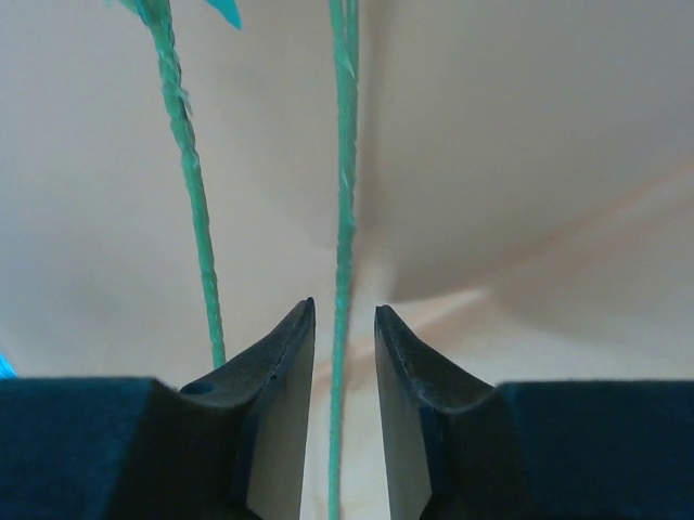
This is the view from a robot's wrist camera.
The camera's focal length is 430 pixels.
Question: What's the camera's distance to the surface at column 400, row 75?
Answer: 13.4 cm.

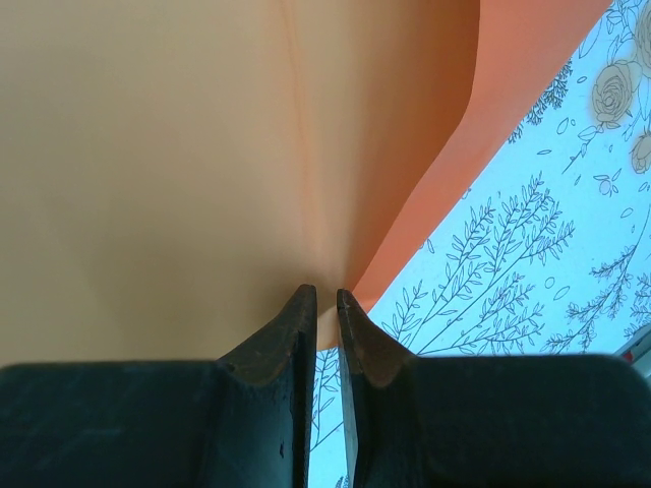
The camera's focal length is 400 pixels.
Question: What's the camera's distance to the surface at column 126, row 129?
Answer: 12.1 cm.

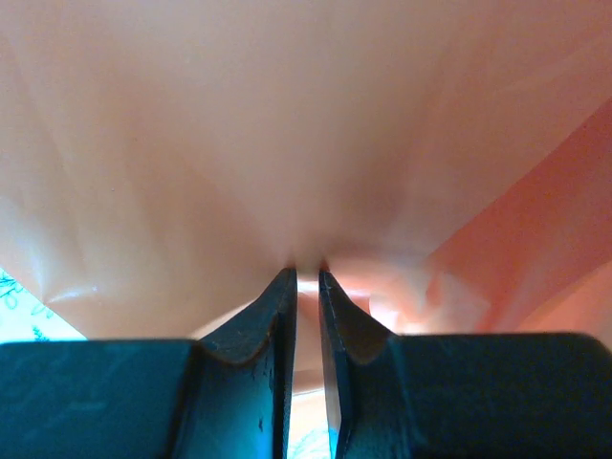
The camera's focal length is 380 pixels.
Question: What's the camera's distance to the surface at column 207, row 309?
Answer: 13.9 cm.

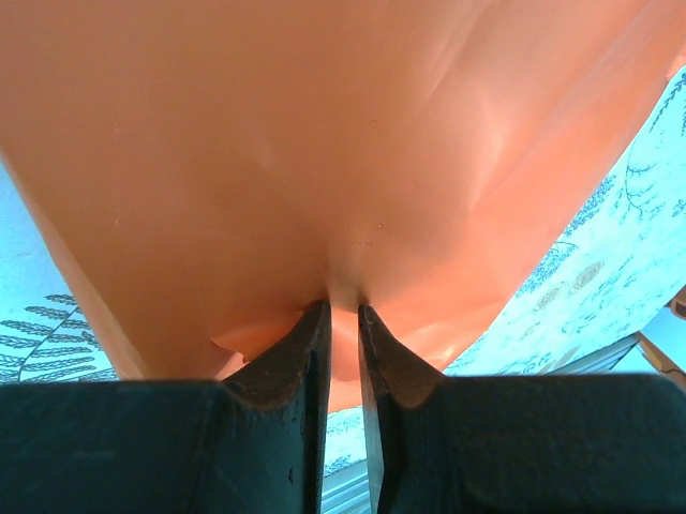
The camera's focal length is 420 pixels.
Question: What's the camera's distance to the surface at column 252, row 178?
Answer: 10.0 cm.

